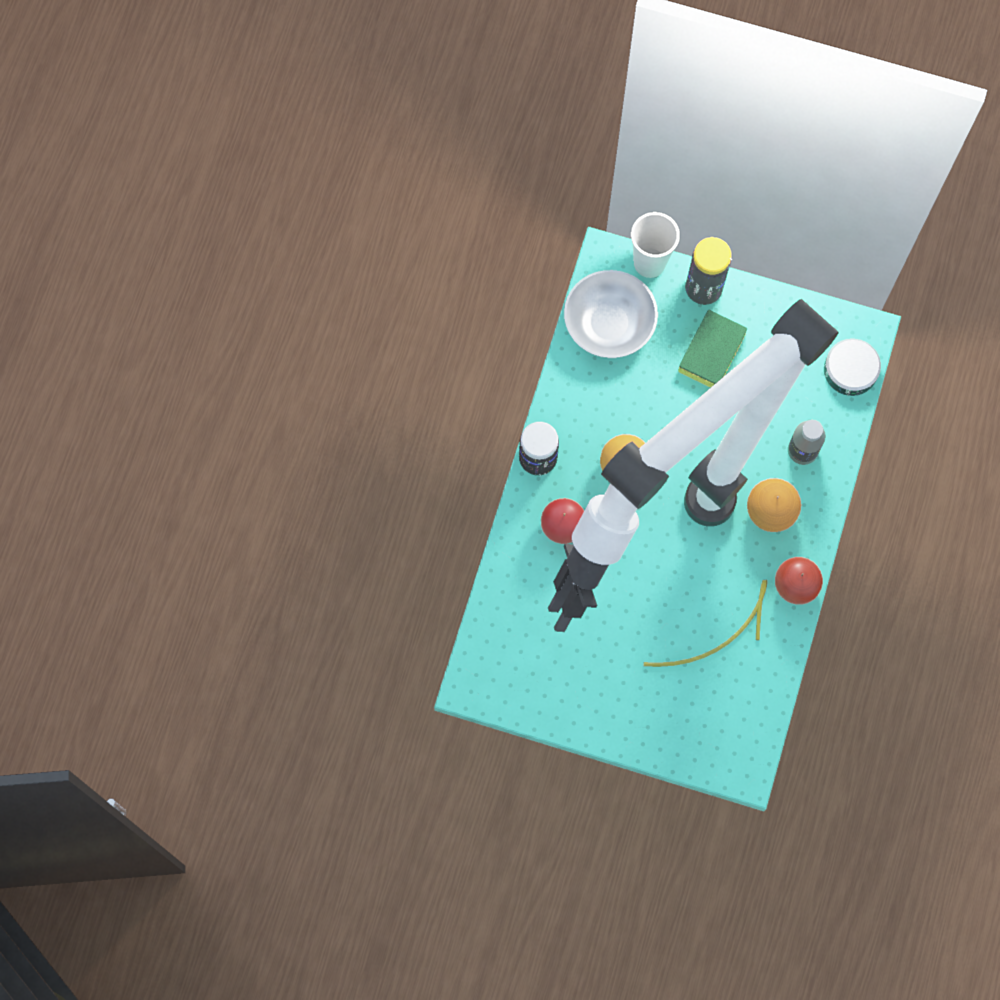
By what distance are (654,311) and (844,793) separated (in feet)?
3.503

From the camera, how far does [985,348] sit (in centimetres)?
414.8

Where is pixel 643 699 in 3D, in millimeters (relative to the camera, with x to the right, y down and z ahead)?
(215, 298, 3227)

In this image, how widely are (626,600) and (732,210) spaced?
2.886 feet

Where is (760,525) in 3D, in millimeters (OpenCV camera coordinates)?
(393, 38, 3256)

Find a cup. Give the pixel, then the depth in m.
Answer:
(653, 243), 3.405 m

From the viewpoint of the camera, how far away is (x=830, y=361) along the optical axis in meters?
3.338

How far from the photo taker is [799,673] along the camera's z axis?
127.51 inches

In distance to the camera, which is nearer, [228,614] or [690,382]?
[690,382]

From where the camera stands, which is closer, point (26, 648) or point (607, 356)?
point (607, 356)

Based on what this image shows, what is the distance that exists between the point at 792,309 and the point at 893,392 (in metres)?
1.402

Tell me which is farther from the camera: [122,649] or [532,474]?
[122,649]

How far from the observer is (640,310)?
3.382m

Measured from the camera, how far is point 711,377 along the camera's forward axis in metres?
3.336

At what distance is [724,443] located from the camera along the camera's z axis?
3073 millimetres

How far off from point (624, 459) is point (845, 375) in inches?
27.12

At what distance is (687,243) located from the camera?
3997 millimetres

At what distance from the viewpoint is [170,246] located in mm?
4197
